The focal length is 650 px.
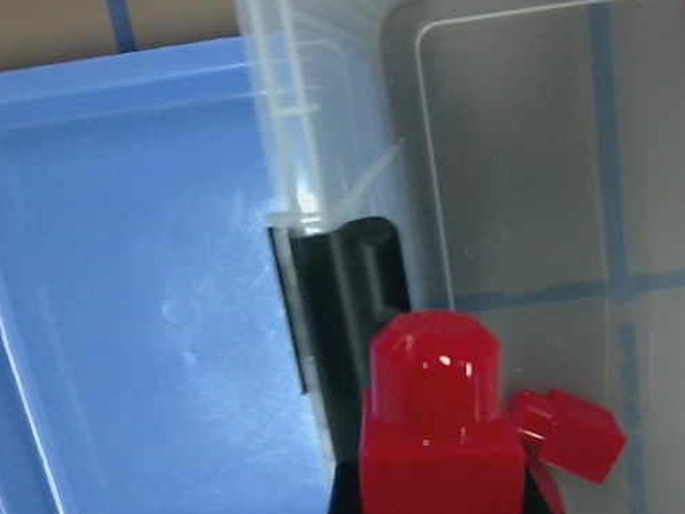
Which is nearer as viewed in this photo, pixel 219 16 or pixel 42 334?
pixel 219 16

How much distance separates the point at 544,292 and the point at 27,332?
276 mm

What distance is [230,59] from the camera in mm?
291

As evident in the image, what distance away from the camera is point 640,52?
0.30 m

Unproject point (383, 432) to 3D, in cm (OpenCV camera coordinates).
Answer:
(0.8, 3.5, 12.9)

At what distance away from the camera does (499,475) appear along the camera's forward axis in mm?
123

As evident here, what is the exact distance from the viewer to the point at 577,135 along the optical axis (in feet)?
1.03

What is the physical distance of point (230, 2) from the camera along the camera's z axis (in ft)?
1.02

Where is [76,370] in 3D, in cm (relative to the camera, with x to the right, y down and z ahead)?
(-14.5, 6.2, 36.4)

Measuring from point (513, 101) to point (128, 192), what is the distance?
0.20 meters

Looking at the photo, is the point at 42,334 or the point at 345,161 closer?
the point at 345,161

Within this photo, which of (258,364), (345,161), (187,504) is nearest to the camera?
(345,161)

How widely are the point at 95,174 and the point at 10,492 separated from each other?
0.18 metres

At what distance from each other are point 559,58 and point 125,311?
0.26m

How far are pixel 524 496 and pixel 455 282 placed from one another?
21.1cm

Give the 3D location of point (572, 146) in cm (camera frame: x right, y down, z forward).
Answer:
(11.4, -5.5, 31.6)

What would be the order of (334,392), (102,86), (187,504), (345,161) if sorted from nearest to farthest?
(334,392) → (345,161) → (102,86) → (187,504)

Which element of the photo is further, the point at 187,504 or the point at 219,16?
the point at 187,504

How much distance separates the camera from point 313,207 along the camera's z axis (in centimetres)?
17.5

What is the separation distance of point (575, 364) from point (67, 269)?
274 mm

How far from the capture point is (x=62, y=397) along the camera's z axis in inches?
14.45

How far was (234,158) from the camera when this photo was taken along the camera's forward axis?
1.075ft

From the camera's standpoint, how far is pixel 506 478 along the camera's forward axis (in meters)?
0.12
